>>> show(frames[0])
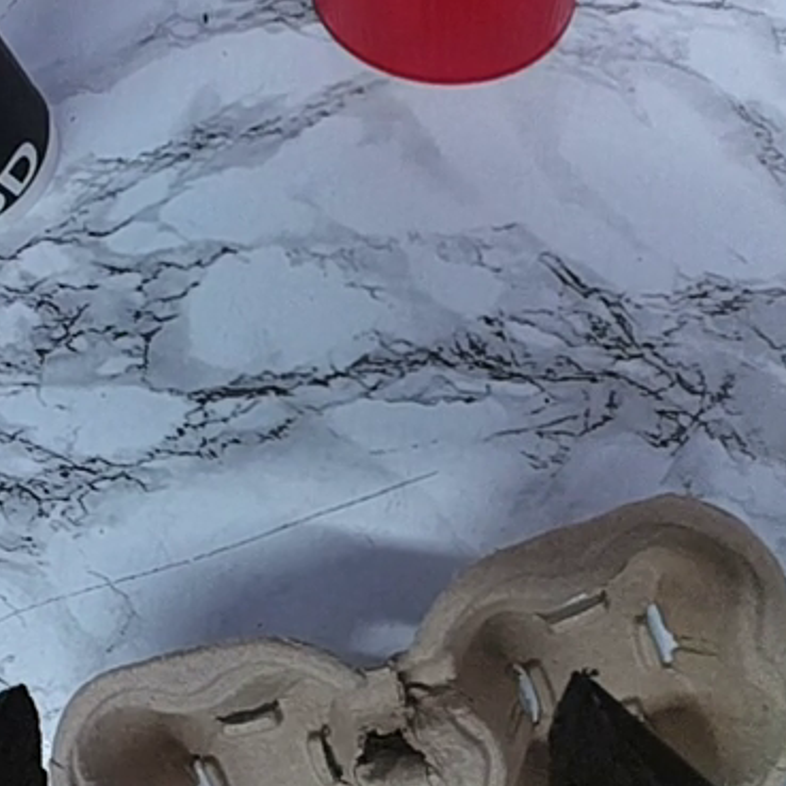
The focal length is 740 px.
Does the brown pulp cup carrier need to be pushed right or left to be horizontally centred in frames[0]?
Right.
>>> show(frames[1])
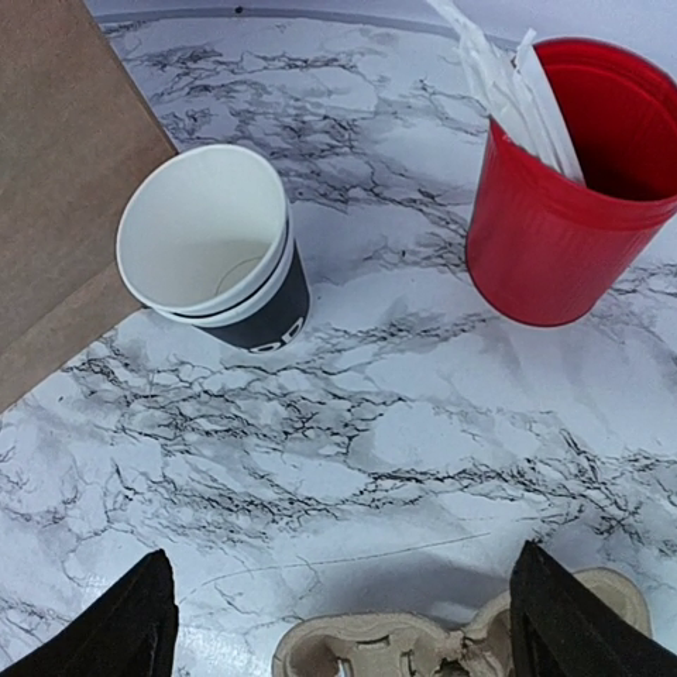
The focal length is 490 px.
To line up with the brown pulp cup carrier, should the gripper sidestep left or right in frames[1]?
Right.
